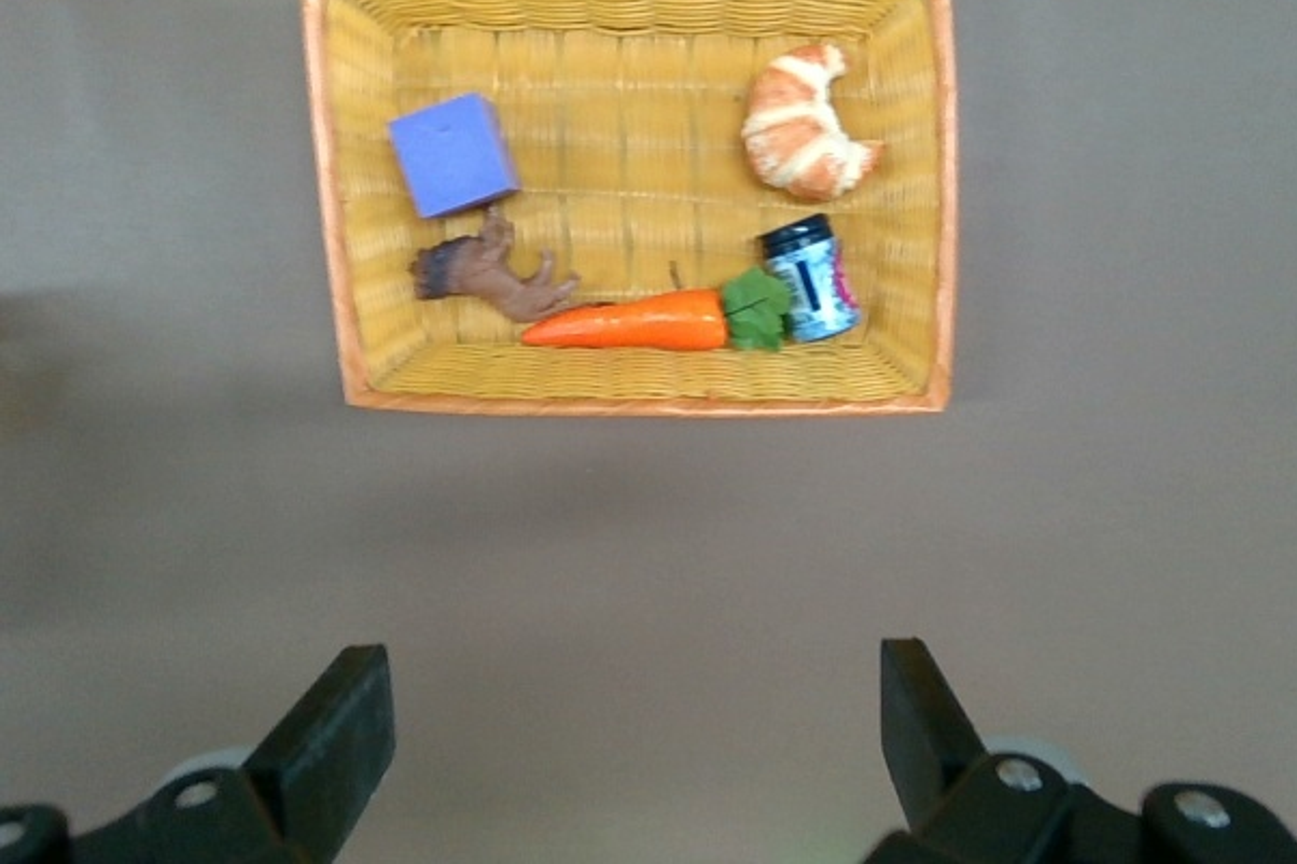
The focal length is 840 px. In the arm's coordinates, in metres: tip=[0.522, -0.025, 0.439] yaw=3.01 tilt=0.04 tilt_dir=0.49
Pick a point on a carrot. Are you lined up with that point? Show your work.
Carrot: at (681, 319)
Spot straight below the gripper: (692, 352)
Error right in the image ~ -0.007 m
Error up in the image ~ 0.023 m
Image right, in the arm's axes = (cos(yaw), sin(yaw)) = (cos(3.01), sin(3.01)) = (-0.991, 0.131)
Image up, in the arm's axes = (-sin(yaw), cos(yaw)) = (-0.131, -0.991)
Move = error right * image right + error up * image up = -0.007 * (-0.991, 0.131) + 0.023 * (-0.131, -0.991) = (0.004, -0.024) m
Target = tip + move = (0.522, -0.025) + (0.004, -0.024) = (0.526, -0.049) m
Distance to move = sqrt(0.004**2 + (-0.024)**2) = 0.024 m
Lined up (within 0.02 m)? 0.024 >= 0.02, so no
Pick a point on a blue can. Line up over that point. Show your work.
Blue can: at (802, 251)
Spot straight below the gripper: (692, 352)
Error right in the image ~ 0.074 m
Error up in the image ~ 0.068 m
Image right, in the arm's axes = (cos(yaw), sin(yaw)) = (cos(3.01), sin(3.01)) = (-0.991, 0.131)
Image up, in the arm's axes = (-sin(yaw), cos(yaw)) = (-0.131, -0.991)
Move = error right * image right + error up * image up = 0.074 * (-0.991, 0.131) + 0.068 * (-0.131, -0.991) = (-0.082, -0.058) m
Target = tip + move = (0.522, -0.025) + (-0.082, -0.058) = (0.440, -0.083) m
Distance to move = sqrt((-0.082)**2 + (-0.058)**2) = 0.100 m
Already lined up (within 0.02 m)? 0.100 >= 0.02, so no
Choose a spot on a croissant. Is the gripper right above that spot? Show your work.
Croissant: at (802, 151)
Spot straight below the gripper: (692, 352)
Error right in the image ~ 0.073 m
Error up in the image ~ 0.132 m
Image right, in the arm's axes = (cos(yaw), sin(yaw)) = (cos(3.01), sin(3.01)) = (-0.991, 0.131)
Image up, in the arm's axes = (-sin(yaw), cos(yaw)) = (-0.131, -0.991)
Move = error right * image right + error up * image up = 0.073 * (-0.991, 0.131) + 0.132 * (-0.131, -0.991) = (-0.090, -0.121) m
Target = tip + move = (0.522, -0.025) + (-0.090, -0.121) = (0.432, -0.146) m
Distance to move = sqrt((-0.090)**2 + (-0.121)**2) = 0.151 m
Lined up (within 0.02 m)? 0.151 >= 0.02, so no
